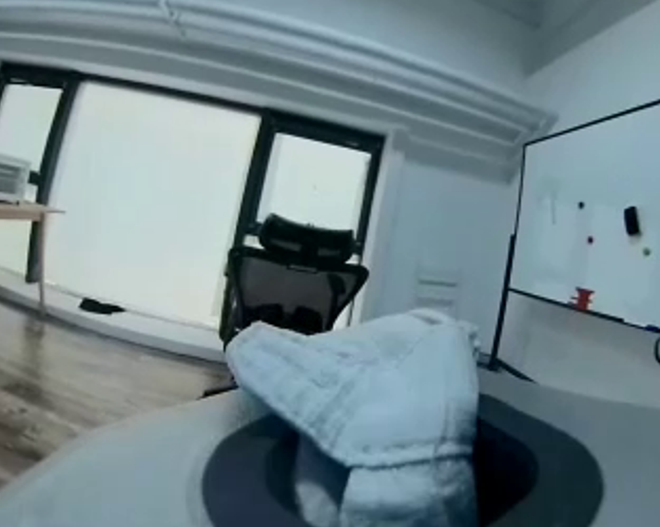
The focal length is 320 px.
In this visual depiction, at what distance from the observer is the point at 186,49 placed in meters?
1.799

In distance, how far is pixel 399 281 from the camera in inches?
86.73

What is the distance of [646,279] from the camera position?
84.2cm

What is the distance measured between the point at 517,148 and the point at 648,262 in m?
1.602

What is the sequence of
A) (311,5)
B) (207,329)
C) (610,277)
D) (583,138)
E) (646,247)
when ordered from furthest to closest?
(207,329)
(311,5)
(583,138)
(610,277)
(646,247)

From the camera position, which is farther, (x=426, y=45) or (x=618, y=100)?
(x=426, y=45)

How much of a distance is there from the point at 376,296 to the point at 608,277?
141.5cm

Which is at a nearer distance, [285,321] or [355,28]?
[285,321]

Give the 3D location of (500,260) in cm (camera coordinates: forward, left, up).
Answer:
(222.6, -129.2, -1.1)

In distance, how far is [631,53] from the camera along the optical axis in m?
1.020

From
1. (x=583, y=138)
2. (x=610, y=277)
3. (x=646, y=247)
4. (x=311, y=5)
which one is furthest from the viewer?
(x=311, y=5)

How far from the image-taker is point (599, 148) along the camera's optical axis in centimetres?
105.6

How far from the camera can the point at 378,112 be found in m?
2.026

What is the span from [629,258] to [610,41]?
1.431 metres

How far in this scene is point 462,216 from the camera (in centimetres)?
220.4

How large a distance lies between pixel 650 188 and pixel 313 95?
1975 mm

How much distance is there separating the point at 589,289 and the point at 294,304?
1.251 m

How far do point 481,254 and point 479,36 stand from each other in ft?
5.703

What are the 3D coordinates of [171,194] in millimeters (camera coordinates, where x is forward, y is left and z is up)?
(2241, 1174, 466)

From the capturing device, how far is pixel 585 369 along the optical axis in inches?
52.93

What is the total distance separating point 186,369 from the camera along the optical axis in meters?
1.911

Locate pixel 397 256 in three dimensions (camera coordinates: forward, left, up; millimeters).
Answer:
(2183, -465, 44)
